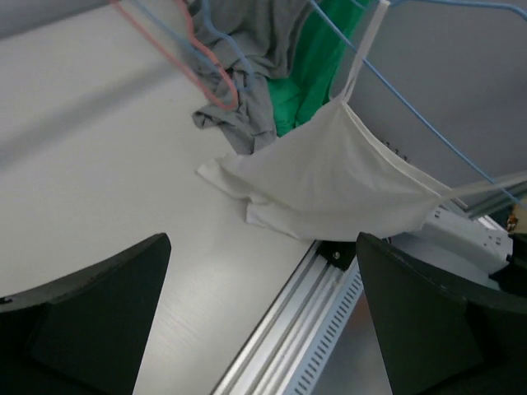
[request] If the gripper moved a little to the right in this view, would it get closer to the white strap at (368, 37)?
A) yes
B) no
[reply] A
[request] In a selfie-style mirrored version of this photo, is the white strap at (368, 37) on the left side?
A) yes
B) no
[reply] A
